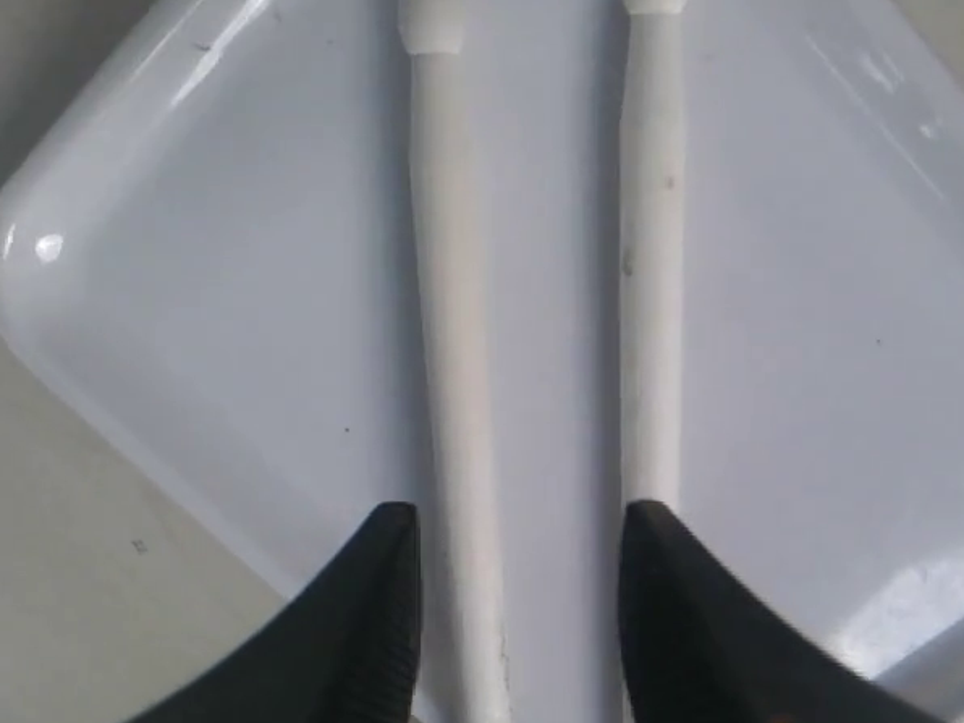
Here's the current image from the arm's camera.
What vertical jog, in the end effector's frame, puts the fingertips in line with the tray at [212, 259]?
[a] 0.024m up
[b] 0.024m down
a
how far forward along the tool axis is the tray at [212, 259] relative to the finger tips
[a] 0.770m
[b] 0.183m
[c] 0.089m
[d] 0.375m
c
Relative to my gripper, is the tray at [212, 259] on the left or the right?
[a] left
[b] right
a
